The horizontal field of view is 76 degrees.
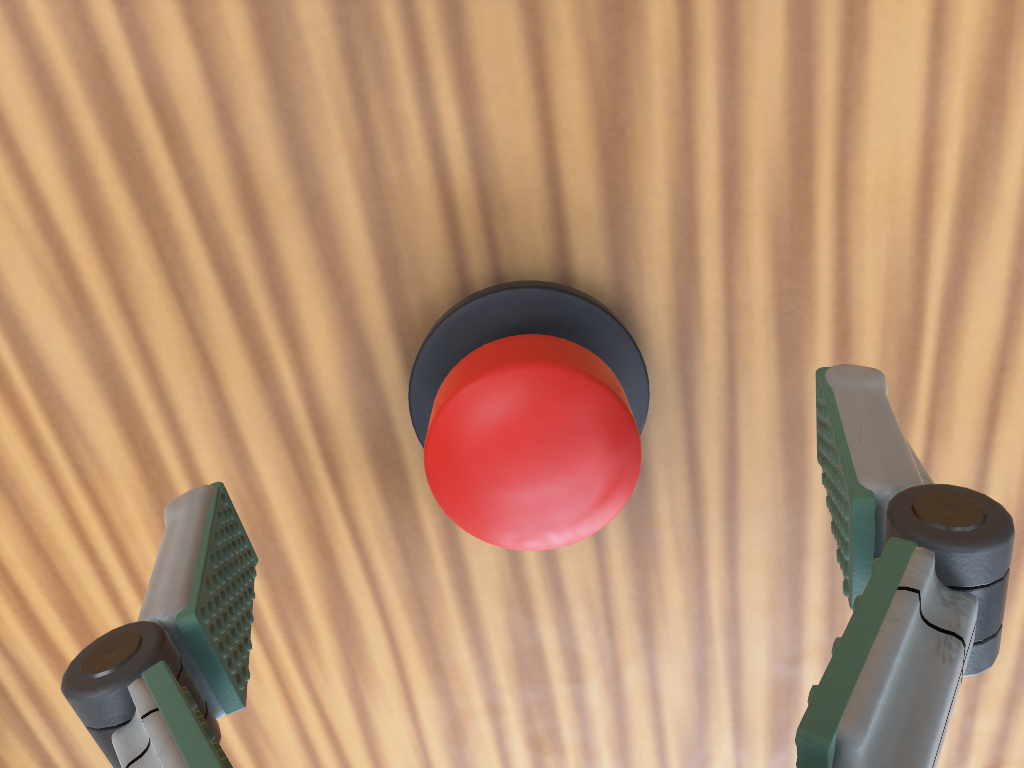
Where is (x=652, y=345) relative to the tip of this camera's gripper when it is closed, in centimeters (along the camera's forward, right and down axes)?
(3.4, 3.9, -3.1)

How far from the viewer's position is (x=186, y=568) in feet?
0.410

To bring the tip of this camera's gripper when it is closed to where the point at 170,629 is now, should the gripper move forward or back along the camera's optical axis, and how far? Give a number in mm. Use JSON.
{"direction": "back", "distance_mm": 44}

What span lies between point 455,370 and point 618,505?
0.051 m

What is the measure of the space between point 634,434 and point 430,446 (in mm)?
47

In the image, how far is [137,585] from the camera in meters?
0.227

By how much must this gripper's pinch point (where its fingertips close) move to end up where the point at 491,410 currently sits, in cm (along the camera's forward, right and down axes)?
(-1.2, -0.6, -1.4)

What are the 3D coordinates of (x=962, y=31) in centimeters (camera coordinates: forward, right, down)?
(15.8, 10.8, -8.5)

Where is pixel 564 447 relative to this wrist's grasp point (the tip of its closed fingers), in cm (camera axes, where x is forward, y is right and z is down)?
(-1.0, 1.0, -0.6)

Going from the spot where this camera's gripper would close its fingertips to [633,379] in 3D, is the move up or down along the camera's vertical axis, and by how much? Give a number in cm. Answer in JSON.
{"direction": "up", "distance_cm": 2.1}

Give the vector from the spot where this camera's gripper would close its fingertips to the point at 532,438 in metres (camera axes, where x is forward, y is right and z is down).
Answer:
(-0.011, 0.003, -0.008)

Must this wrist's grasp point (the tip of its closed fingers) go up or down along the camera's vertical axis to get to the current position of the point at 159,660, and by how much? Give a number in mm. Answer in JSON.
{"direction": "down", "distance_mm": 24}

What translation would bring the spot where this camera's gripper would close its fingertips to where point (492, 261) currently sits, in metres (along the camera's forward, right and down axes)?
(0.024, -0.007, -0.054)

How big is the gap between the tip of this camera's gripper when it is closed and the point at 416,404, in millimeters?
42

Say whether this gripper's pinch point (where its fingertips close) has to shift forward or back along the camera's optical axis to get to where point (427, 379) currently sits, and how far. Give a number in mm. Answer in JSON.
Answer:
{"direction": "forward", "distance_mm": 24}

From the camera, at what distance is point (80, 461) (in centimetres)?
20.7

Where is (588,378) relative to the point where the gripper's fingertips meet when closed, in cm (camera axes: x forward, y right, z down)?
(-1.1, 1.5, -2.1)

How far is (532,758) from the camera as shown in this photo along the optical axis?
0.265m

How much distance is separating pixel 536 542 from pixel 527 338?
5.0cm

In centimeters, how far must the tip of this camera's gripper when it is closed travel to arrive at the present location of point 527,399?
2.2
